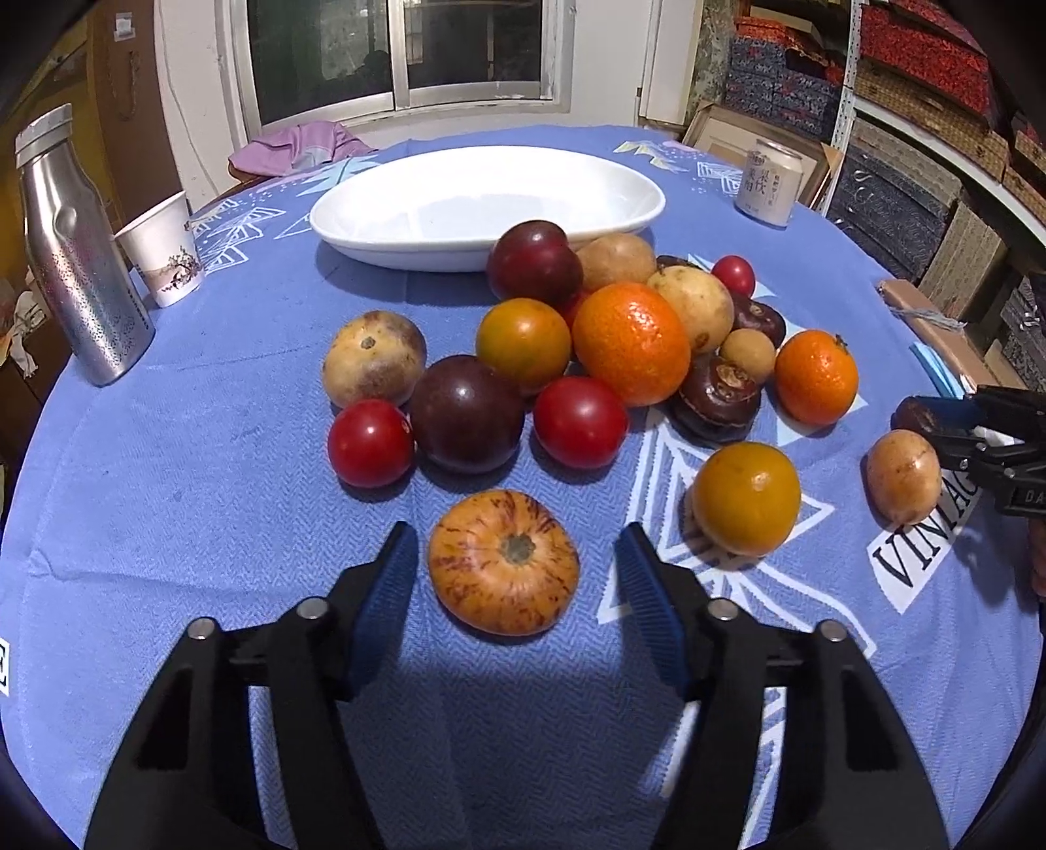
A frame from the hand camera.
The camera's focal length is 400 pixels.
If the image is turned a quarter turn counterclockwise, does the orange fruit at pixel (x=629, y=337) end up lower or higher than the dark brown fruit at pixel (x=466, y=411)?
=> Higher.
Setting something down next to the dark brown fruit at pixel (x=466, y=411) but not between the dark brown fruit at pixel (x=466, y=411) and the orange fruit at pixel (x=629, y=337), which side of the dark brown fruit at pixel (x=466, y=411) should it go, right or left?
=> Left.
